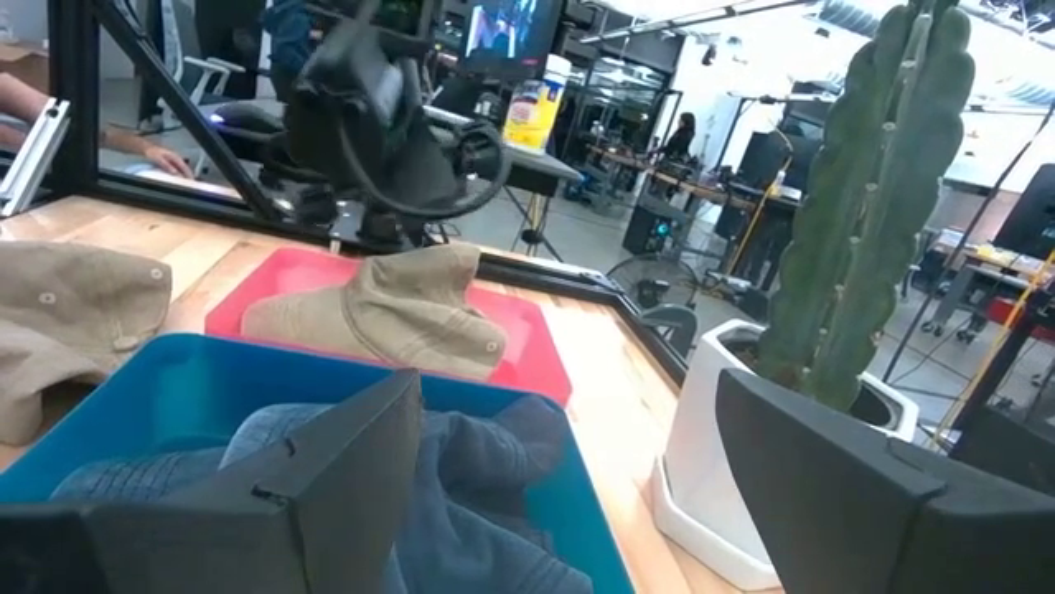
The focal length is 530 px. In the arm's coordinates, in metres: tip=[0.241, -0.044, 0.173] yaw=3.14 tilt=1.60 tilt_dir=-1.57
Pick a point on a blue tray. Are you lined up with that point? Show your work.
Blue tray: pixel (561, 494)
Where the gripper would land if it went straight down: below the picture
Gap right in the picture ≈ 0.060 m
Gap up in the picture ≈ 0.175 m
Picture right, in the arm's axes = (cos(yaw), sin(yaw)) = (cos(3.14), sin(3.14)) = (-1.000, 0.002)
Picture up, in the arm's axes = (-sin(yaw), cos(yaw)) = (-0.002, -1.000)
Move = gap right · picture right + gap up · picture up = 0.060 · (-1.000, 0.002) + 0.175 · (-0.002, -1.000) = (-0.060, -0.175) m
Goal = tip + move = (0.241, -0.044) + (-0.060, -0.175) = (0.181, -0.219) m
Distance to move = √((-0.060)² + (-0.175)²) = 0.185 m
Lined up (within 0.02 m)? 0.185 ≥ 0.02, so no
